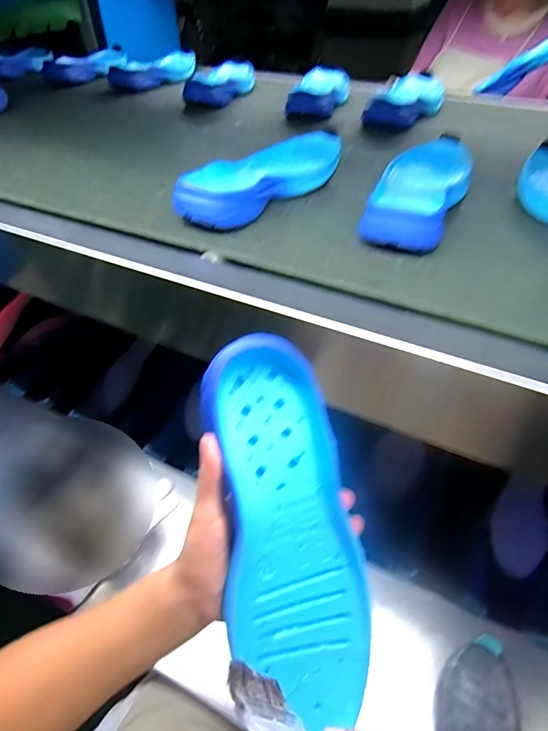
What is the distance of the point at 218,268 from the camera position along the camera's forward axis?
1.371 ft

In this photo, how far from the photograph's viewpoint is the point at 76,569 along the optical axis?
556mm

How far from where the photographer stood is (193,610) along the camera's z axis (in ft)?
0.918

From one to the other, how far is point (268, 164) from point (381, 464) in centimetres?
46.4

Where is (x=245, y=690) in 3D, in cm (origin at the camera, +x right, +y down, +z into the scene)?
(-1.7, 19.3, 25.2)

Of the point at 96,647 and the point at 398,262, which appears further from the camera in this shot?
the point at 398,262

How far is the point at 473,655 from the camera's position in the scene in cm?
50.5

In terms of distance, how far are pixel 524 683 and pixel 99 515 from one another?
21.90 inches

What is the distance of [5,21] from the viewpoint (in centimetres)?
88.7

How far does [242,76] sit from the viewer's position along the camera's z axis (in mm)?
869

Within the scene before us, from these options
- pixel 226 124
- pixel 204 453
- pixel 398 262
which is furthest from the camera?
pixel 226 124

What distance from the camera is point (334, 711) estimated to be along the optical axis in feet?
0.874

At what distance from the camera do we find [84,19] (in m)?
1.036

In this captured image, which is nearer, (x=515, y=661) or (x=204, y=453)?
(x=204, y=453)

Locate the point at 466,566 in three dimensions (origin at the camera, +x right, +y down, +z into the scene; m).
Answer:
(0.283, 0.296, 0.625)

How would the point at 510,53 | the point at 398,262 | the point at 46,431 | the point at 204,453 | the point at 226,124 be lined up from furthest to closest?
the point at 510,53, the point at 226,124, the point at 46,431, the point at 398,262, the point at 204,453

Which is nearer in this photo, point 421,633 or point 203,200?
point 203,200

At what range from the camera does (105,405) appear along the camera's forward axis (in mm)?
846

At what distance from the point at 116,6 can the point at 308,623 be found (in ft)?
4.503

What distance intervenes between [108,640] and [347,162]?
2.009 feet

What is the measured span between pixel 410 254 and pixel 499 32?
1032 mm

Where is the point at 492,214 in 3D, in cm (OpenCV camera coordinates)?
(24.6, -17.0, 47.9)

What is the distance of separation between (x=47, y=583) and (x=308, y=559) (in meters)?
0.428
